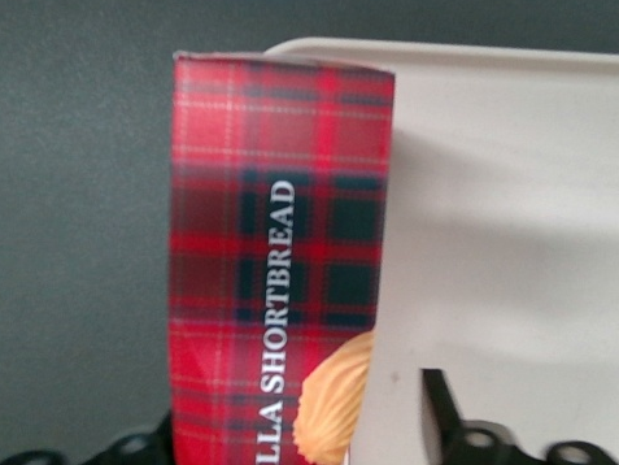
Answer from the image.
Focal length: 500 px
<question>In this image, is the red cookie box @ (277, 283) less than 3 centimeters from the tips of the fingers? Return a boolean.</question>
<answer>false</answer>
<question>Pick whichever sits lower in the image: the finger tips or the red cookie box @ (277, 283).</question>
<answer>the finger tips</answer>
